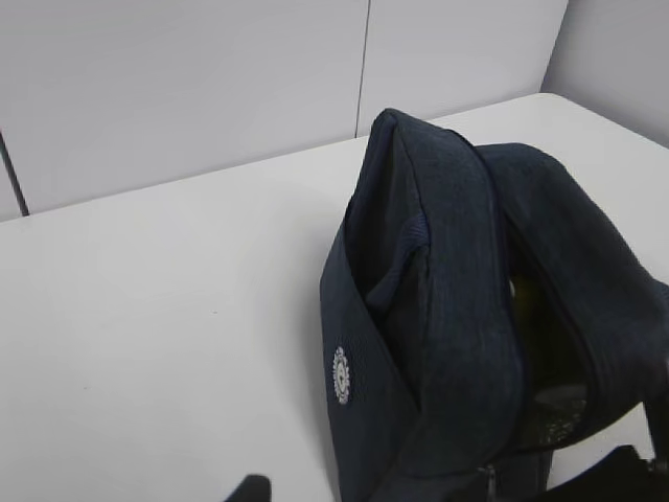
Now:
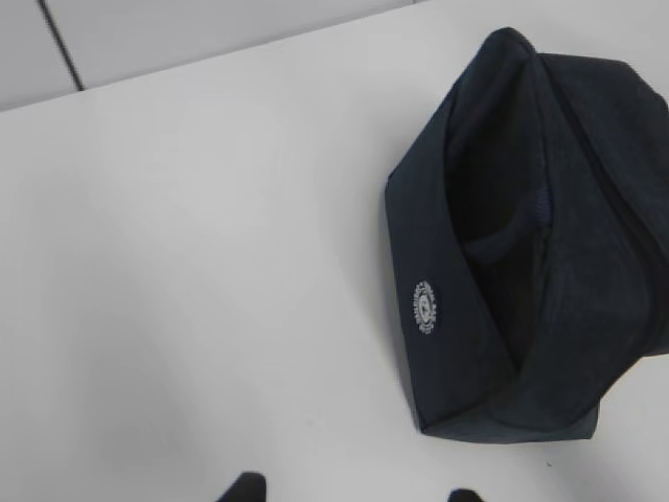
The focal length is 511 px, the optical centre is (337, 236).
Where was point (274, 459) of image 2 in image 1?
out of view
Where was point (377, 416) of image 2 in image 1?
out of view
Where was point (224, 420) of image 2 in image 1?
out of view
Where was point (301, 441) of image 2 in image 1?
out of view
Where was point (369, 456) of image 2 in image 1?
out of view
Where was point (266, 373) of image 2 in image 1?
out of view
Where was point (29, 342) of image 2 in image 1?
out of view
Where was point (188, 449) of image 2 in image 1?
out of view
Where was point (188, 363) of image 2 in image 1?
out of view
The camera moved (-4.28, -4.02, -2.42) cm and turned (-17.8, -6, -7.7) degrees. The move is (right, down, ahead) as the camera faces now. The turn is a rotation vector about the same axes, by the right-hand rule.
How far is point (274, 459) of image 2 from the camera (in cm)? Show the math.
Same point in image 1: out of view, so can't triangulate
Depth by eye ~ 35.6 cm
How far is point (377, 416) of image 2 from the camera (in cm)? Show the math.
Same point in image 1: out of view, so can't triangulate
Depth by eye ~ 37.4 cm
